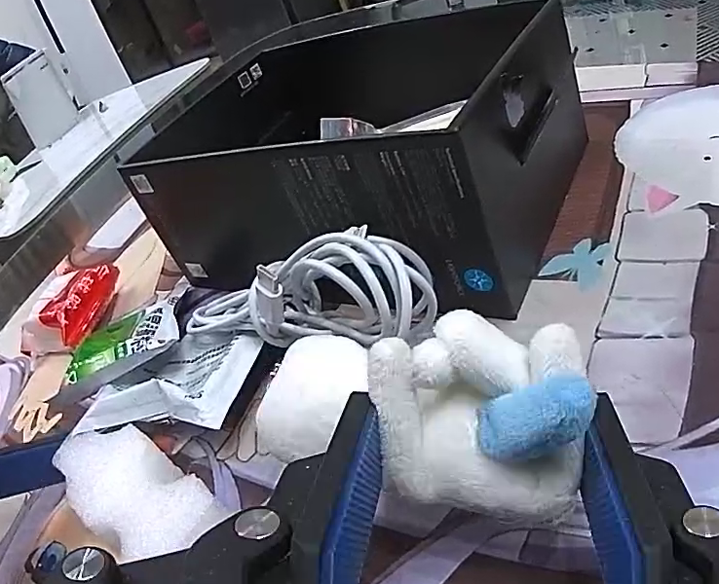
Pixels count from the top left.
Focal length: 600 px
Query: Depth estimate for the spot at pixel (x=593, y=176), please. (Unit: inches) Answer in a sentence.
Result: In this image, the depth of the spot at pixel (x=593, y=176) is roughly 9.5in.
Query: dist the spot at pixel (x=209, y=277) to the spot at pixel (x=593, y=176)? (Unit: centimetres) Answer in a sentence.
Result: The distance separating the spot at pixel (x=209, y=277) and the spot at pixel (x=593, y=176) is roughly 18.4cm.
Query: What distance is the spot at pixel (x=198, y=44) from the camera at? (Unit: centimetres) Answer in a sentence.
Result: The spot at pixel (x=198, y=44) is at a depth of 263.6cm.
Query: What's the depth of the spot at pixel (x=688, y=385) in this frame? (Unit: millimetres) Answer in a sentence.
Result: Relative to the camera, the spot at pixel (x=688, y=385) sits at a depth of 152mm.
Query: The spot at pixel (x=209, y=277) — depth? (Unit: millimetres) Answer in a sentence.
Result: Measured from the camera, the spot at pixel (x=209, y=277) is 285mm away.
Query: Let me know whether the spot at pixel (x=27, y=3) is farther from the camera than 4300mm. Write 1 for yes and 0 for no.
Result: 0
